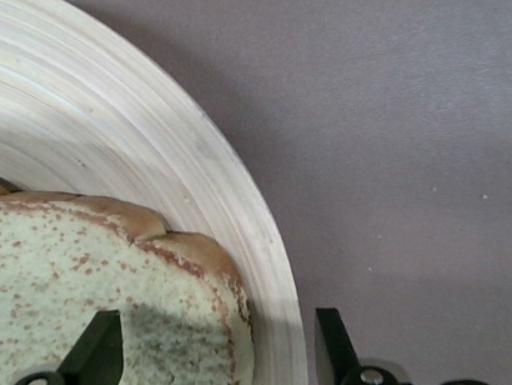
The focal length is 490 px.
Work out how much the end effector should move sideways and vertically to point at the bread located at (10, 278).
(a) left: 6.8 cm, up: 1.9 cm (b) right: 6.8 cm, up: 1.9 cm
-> a
